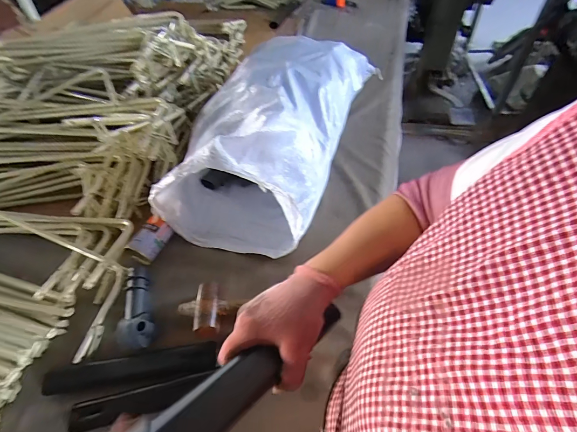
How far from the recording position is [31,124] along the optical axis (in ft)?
3.309

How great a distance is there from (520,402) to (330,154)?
2.240 ft

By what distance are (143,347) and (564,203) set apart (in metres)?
0.677

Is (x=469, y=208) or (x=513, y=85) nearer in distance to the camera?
(x=469, y=208)

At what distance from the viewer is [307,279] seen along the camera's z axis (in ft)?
1.127

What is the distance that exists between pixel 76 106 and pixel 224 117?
55.7 centimetres

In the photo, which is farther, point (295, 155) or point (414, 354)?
point (295, 155)

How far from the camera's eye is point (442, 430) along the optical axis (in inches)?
7.01

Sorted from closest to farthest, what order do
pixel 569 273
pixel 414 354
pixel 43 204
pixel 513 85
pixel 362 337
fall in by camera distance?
pixel 569 273 → pixel 414 354 → pixel 362 337 → pixel 43 204 → pixel 513 85

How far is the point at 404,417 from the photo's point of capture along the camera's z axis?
19.9 centimetres

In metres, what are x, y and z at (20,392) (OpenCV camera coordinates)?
(-0.521, 0.344, 0.621)

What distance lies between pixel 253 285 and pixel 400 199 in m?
0.448

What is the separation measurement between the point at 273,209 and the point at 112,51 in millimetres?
788

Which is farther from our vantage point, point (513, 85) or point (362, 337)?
point (513, 85)

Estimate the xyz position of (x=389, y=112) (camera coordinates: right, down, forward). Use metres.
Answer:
(0.337, -0.346, 1.071)

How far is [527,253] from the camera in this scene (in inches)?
7.61

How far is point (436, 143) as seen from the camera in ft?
6.578

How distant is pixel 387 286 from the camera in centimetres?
28.4

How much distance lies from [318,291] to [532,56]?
267.1cm

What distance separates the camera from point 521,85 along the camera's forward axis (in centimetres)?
199.6

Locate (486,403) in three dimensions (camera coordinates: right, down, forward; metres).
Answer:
(0.104, 0.099, 0.168)

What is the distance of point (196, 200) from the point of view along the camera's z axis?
0.831 m

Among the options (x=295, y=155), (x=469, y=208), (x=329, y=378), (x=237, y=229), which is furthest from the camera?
(x=237, y=229)
